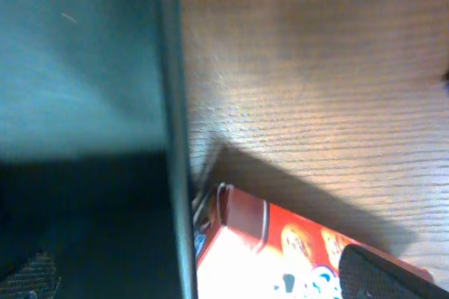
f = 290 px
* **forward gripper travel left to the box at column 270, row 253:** 3.6 cm.
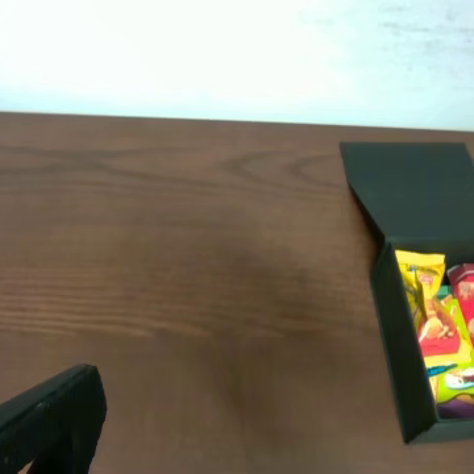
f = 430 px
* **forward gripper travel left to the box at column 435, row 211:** 39.9 cm.
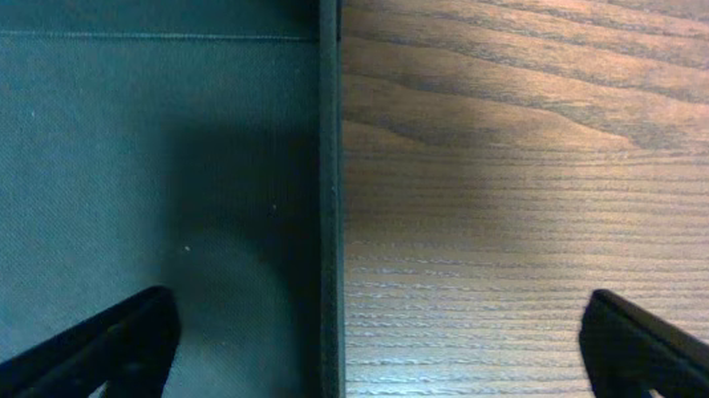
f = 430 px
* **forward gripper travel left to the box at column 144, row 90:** 7.5 cm.
